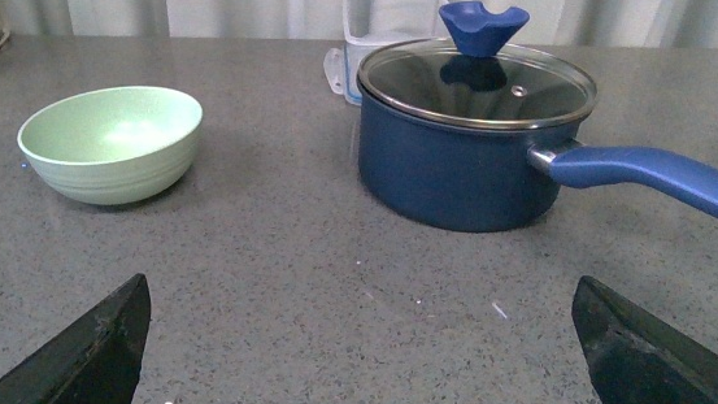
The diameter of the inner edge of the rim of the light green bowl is 13.0 cm.
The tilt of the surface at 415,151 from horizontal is 87 deg.
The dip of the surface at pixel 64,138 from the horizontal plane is 63 deg.
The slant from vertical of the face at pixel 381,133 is 3 deg.
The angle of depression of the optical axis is 34 deg.
